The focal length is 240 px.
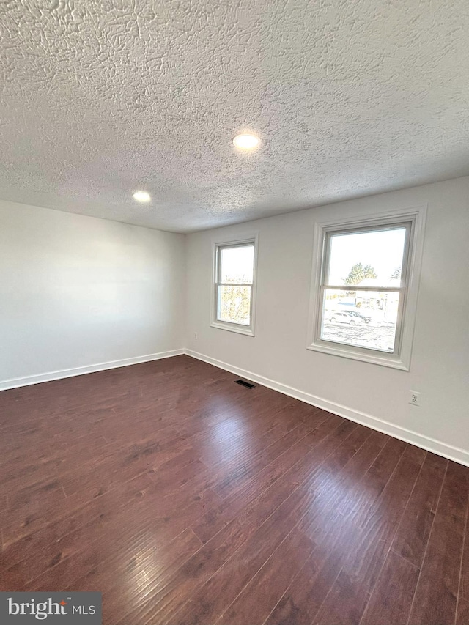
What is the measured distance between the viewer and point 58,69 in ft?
3.62

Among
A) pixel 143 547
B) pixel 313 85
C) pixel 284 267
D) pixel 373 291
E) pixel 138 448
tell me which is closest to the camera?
pixel 313 85

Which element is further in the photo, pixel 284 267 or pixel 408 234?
pixel 284 267

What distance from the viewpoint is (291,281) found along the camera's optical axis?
3.29 metres

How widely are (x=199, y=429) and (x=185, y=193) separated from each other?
2.51 meters

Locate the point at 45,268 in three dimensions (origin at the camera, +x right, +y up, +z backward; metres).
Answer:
(-2.70, 0.63, -3.46)

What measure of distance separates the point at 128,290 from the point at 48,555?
11.7 ft

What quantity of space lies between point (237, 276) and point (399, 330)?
2.46m

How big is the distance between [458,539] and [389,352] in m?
1.47

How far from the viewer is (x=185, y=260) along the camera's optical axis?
16.5ft

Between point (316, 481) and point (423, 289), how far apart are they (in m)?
1.95

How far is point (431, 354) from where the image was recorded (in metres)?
2.26

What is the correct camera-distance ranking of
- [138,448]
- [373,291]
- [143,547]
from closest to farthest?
[143,547], [138,448], [373,291]

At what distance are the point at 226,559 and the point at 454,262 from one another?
278cm

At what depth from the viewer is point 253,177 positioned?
224cm

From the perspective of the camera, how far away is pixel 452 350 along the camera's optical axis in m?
2.16

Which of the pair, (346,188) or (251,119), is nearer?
(251,119)

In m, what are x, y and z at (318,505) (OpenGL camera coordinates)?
(0.58, -1.34, -1.68)

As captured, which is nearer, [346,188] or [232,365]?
[346,188]

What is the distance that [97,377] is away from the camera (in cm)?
378

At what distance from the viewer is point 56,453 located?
2096 mm

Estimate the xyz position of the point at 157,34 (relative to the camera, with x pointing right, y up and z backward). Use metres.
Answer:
(-0.29, 1.07, -0.93)

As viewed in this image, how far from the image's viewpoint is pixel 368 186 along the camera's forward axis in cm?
234
